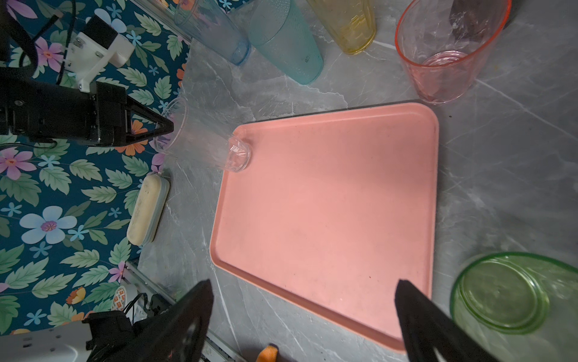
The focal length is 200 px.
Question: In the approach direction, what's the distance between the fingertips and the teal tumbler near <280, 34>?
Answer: 251 millimeters

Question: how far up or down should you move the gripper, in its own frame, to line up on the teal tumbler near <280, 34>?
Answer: up by 124 millimeters

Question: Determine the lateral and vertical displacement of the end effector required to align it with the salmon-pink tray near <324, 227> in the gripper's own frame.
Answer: right by 37 millimeters, down by 108 millimeters

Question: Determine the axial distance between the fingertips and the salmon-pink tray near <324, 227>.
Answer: 175 millimeters

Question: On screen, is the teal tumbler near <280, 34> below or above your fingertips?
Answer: above

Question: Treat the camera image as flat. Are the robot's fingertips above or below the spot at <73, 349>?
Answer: above

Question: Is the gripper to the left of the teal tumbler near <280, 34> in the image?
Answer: no

